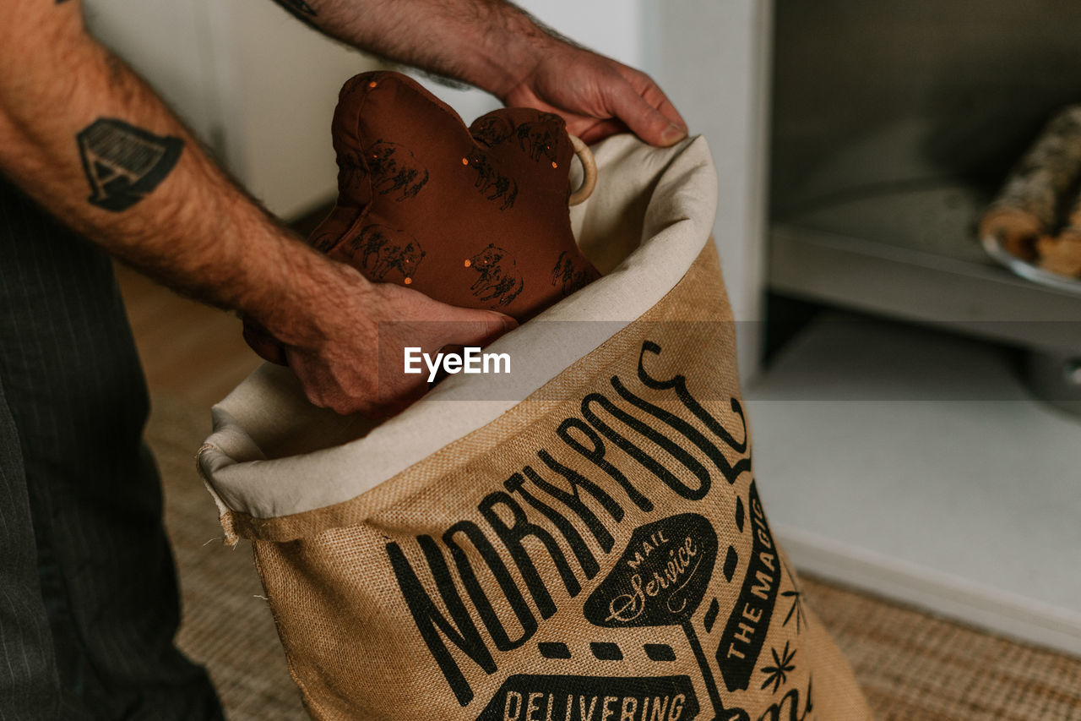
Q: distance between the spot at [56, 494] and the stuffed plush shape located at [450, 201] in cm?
55.7 cm
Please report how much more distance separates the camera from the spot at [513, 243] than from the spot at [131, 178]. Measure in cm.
16.2 cm
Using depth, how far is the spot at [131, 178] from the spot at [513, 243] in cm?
27.9 cm
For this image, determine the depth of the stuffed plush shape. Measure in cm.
99.0 cm
